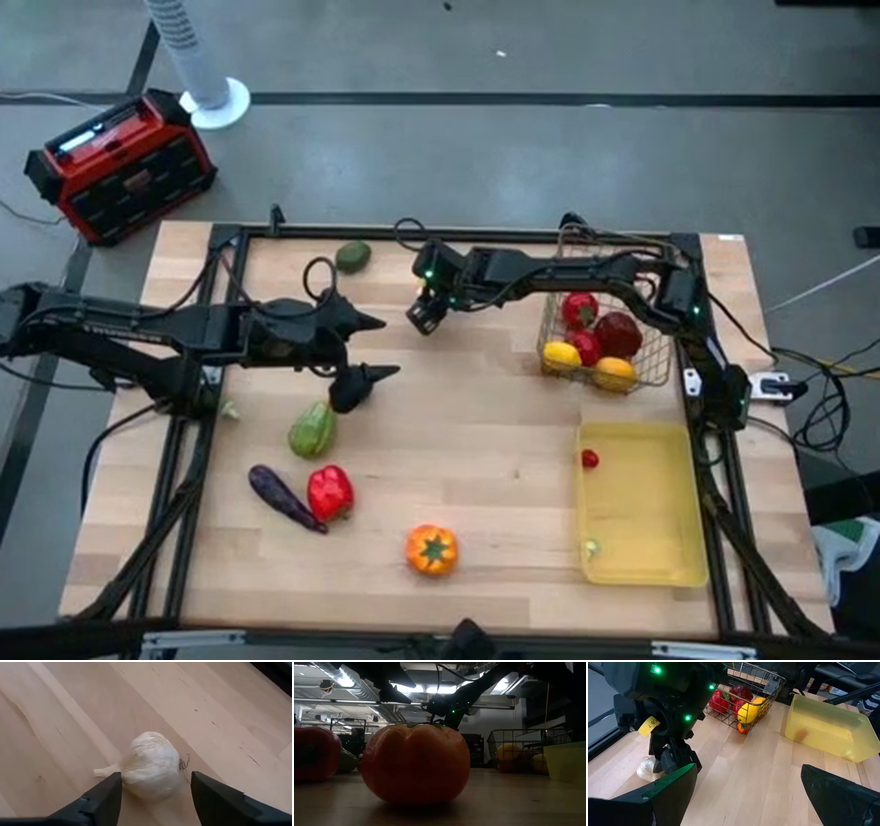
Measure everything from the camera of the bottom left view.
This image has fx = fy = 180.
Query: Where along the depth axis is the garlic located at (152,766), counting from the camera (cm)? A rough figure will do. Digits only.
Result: 12
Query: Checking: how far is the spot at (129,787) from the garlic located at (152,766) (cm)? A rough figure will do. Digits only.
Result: 2
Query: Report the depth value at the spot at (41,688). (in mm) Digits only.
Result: 166
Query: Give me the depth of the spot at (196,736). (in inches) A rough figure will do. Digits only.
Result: 6
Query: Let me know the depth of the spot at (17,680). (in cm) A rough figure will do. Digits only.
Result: 17
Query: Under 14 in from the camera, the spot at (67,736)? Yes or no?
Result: Yes.
